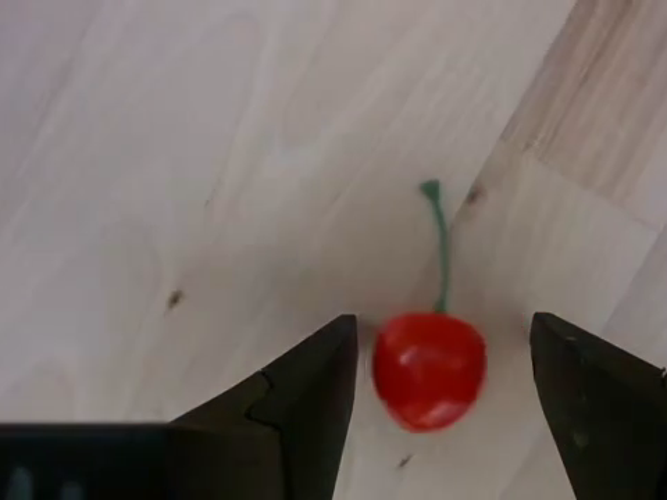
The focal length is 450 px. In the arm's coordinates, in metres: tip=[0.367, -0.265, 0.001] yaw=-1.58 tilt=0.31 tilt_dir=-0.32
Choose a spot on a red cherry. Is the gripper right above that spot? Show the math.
Red cherry: at (427, 368)
Spot straight below the gripper: (433, 332)
Offset right in the image ≈ -0.004 m
Offset up in the image ≈ -0.005 m
Image right, in the arm's axes = (cos(yaw), sin(yaw)) = (cos(-1.58), sin(-1.58)) = (-0.009, -1.000)
Image up, in the arm's axes = (-sin(yaw), cos(yaw)) = (1.000, -0.009)
Move = offset right × image right + offset up × image up = -0.004 × (-0.009, -1.000) + (-0.005) × (1.000, -0.009) = (-0.005, 0.004) m
New position = tip + move = (0.367, -0.265) + (-0.005, 0.004) = (0.362, -0.261) m
Distance to move = √((-0.005)² + 0.004²) = 0.006 m
Lined up (within 0.02 m)? 0.006 < 0.02, so yes
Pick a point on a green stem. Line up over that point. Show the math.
Green stem: at (445, 252)
Spot straight below the gripper: (433, 332)
Offset right in the image ≈ 0.003 m
Offset up in the image ≈ 0.019 m
Image right, in the arm's axes = (cos(yaw), sin(yaw)) = (cos(-1.58), sin(-1.58)) = (-0.009, -1.000)
Image up, in the arm's axes = (-sin(yaw), cos(yaw)) = (1.000, -0.009)
Move = offset right × image right + offset up × image up = 0.003 × (-0.009, -1.000) + 0.019 × (1.000, -0.009) = (0.019, -0.003) m
New position = tip + move = (0.367, -0.265) + (0.019, -0.003) = (0.386, -0.268) m
Distance to move = √(0.019² + (-0.003)²) = 0.019 m
Lined up to begin with (within 0.02 m)? 0.019 < 0.02, so yes
